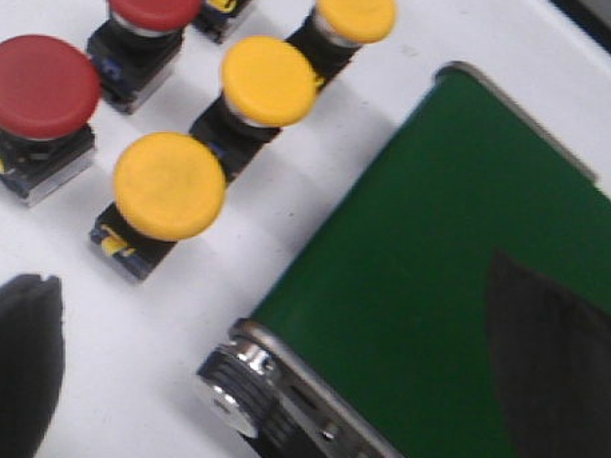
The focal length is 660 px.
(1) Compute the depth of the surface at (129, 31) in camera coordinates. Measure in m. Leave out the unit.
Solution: 0.246
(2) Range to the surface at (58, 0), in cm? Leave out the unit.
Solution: 30.1
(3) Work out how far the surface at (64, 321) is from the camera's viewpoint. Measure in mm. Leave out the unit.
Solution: 265
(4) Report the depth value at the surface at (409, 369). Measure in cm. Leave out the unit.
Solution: 23.7
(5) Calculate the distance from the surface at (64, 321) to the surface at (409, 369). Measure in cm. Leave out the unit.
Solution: 13.6
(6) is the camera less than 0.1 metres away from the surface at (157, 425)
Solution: no
